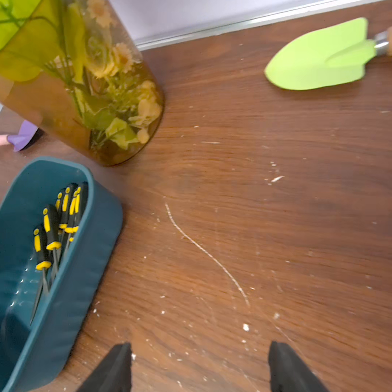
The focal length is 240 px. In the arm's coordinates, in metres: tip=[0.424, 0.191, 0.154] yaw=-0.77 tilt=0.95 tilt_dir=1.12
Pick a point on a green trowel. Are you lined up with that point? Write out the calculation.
Green trowel: pixel (321, 61)
Where the gripper would land if lowered vertically: (252, 347)
Error right in the picture ≈ 0.100 m
Error up in the picture ≈ 0.254 m
Picture right, in the arm's axes = (cos(yaw), sin(yaw)) = (cos(-0.77), sin(-0.77)) = (0.718, -0.696)
Picture up, in the arm's axes = (-sin(yaw), cos(yaw)) = (0.696, 0.718)
Move = error right × picture right + error up × picture up = 0.100 × (0.718, -0.696) + 0.254 × (0.696, 0.718) = (0.249, 0.113) m
New position = tip + move = (0.424, 0.191) + (0.249, 0.113) = (0.673, 0.304) m
Distance to move = √(0.249² + 0.113²) = 0.273 m
Lined up (within 0.02 m)? 0.273 ≥ 0.02, so no
